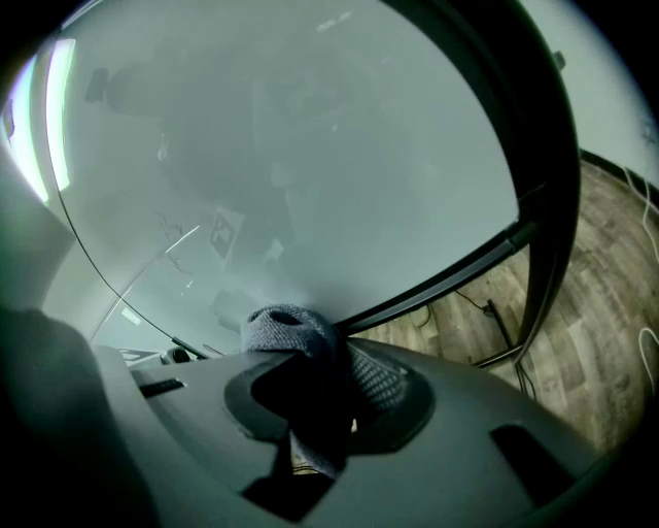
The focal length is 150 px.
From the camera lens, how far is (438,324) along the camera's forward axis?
1.910 feet

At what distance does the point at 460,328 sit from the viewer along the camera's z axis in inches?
19.34

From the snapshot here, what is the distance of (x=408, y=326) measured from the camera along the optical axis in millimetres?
696
